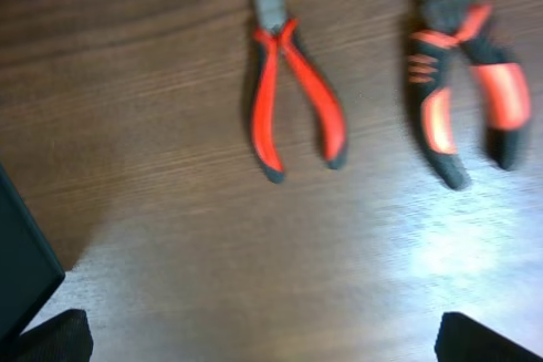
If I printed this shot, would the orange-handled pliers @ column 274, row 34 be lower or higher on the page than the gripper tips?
Higher.
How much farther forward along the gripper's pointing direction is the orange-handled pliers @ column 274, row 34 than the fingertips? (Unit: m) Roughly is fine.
0.12 m.
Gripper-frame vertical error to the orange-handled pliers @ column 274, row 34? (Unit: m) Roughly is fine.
0.07 m up.
